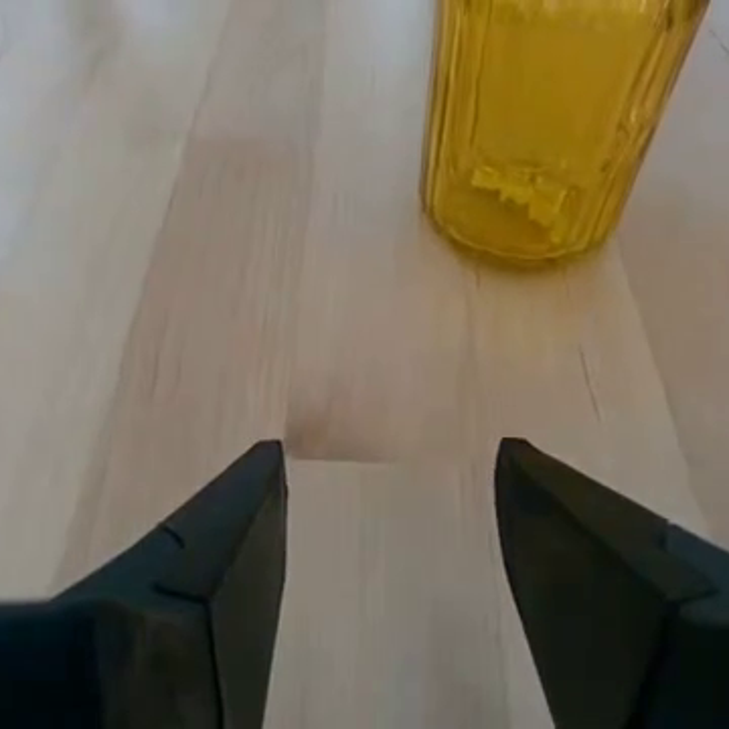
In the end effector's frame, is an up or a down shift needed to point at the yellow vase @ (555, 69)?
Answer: up
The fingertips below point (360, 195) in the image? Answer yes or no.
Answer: yes
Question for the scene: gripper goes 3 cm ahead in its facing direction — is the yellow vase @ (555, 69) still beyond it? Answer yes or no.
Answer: yes
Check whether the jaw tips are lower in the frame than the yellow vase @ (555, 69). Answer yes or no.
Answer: yes
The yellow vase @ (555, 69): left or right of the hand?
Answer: right
